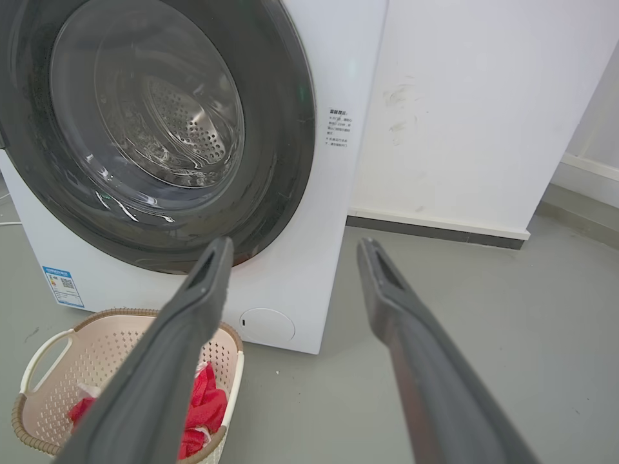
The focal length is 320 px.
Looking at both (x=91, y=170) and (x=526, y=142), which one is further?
(x=526, y=142)

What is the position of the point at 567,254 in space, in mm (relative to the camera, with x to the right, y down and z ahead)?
(916, 79, 1179)

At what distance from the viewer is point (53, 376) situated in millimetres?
465

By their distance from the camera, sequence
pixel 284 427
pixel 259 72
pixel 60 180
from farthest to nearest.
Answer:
1. pixel 284 427
2. pixel 60 180
3. pixel 259 72

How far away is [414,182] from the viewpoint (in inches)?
42.23

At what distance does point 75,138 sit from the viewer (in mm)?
487

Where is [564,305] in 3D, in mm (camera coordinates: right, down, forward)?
(726, 209, 943)

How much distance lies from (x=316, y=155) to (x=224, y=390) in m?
0.426

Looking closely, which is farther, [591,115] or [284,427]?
[591,115]

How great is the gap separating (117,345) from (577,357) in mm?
1031

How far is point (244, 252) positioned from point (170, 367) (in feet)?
1.388

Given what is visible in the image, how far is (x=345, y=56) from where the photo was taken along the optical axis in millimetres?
373

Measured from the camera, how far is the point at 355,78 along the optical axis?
0.385 m

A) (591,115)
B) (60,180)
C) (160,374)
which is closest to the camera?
(160,374)

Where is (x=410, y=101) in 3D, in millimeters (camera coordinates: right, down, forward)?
(291, -381, 947)

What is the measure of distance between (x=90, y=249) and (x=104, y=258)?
0.031m

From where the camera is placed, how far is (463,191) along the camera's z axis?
1071 mm

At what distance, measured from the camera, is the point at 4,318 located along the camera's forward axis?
682 mm

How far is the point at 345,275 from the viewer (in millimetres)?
945

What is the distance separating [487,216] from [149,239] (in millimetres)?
1049

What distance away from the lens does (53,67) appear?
422 millimetres

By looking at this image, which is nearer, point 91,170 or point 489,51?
point 91,170

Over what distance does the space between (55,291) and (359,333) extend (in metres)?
0.706
